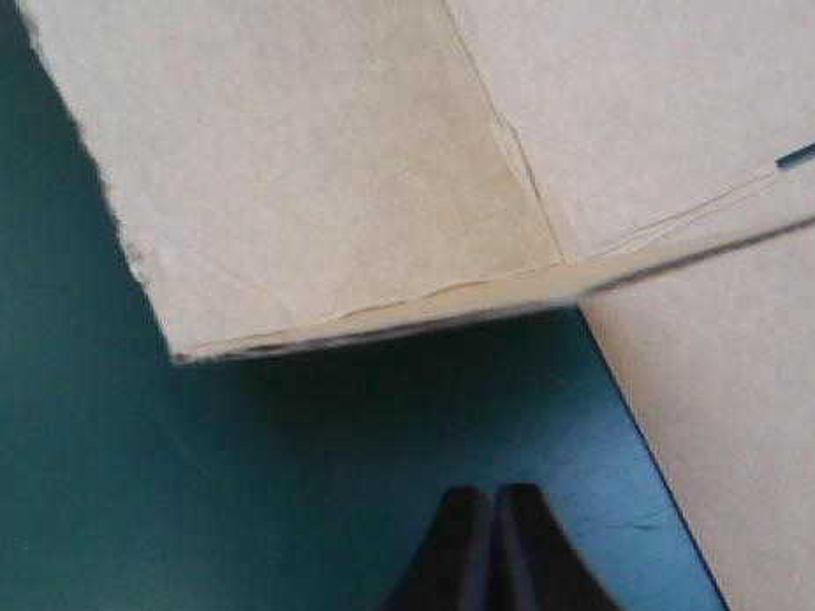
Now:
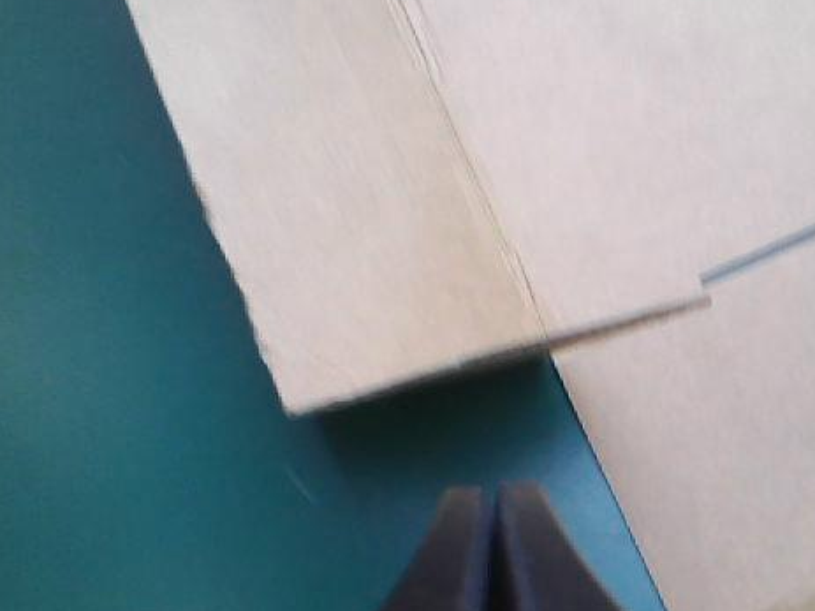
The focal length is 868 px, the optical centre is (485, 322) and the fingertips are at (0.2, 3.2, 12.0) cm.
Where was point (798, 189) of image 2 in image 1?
out of view
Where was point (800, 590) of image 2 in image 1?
out of view
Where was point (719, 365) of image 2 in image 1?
[806, 279]
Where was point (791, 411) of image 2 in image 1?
out of view
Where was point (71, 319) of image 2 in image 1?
out of view
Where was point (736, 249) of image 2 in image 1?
out of view
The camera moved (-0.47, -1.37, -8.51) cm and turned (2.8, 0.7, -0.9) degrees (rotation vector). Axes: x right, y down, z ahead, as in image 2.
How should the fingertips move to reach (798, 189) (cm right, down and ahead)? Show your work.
Same point in image 1: out of view, so can't triangulate
Depth ≈ 31.1 cm
Right of the camera = (x − centre x) × depth ÷ focal length = (798 − 485) × 31.1 ÷ 868 = 11.2 cm
Down from the camera = (y − centre y) × depth ÷ focal length = (189 − 322) × 31.1 ÷ 868 = -4.8 cm
Offset = (right, down, depth) − fingertips = (11.2, -4.8, 31.1) − (0.2, 3.2, 12.0) = (11.0, -8.0, 19.1) cm
Would closing now pinch that exact spot? no
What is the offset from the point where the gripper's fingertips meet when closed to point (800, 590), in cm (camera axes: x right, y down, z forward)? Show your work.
Same point in image 1: out of view, so can't triangulate
Depth ≈ 27.4 cm
Right of the camera ≈ 9.8 cm
Down from the camera ≈ 8.4 cm
Offset = (right, down, depth) − fingertips = (9.8, 8.4, 27.4) − (0.2, 3.2, 12.0) = (9.6, 5.2, 15.4) cm
Would closing now pinch that exact spot? no
